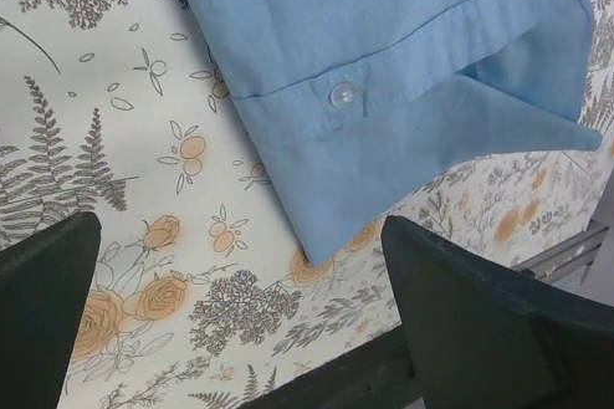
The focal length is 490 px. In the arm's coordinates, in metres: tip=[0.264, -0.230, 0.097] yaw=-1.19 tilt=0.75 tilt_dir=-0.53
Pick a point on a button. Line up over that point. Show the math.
Button: at (343, 93)
Where the gripper would land: (133, 145)
Gap right in the picture ≈ 0.078 m
Gap up in the picture ≈ 0.019 m
Picture right, in the arm's axes = (cos(yaw), sin(yaw)) = (cos(-1.19), sin(-1.19)) = (0.372, -0.928)
Picture up, in the arm's axes = (-sin(yaw), cos(yaw)) = (0.928, 0.372)
Move = gap right * picture right + gap up * picture up = 0.078 * (0.372, -0.928) + 0.019 * (0.928, 0.372) = (0.047, -0.065) m
New position = tip + move = (0.264, -0.230) + (0.047, -0.065) = (0.311, -0.295) m
Distance to move = sqrt(0.047^2 + (-0.065)^2) = 0.080 m
Lined up to begin with (within 0.02 m)? 0.080 >= 0.02, so no
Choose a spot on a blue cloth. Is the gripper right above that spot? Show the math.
Blue cloth: at (393, 13)
Where the gripper would land: (133, 145)
Gap right in the picture ≈ 0.091 m
Gap up in the picture ≈ 0.053 m
Picture right, in the arm's axes = (cos(yaw), sin(yaw)) = (cos(-1.19), sin(-1.19)) = (0.372, -0.928)
Picture up, in the arm's axes = (-sin(yaw), cos(yaw)) = (0.928, 0.372)
Move = gap right * picture right + gap up * picture up = 0.091 * (0.372, -0.928) + 0.053 * (0.928, 0.372) = (0.083, -0.065) m
New position = tip + move = (0.264, -0.230) + (0.083, -0.065) = (0.347, -0.295) m
Distance to move = sqrt(0.083^2 + (-0.065)^2) = 0.105 m
Lined up (within 0.02 m)? 0.105 >= 0.02, so no
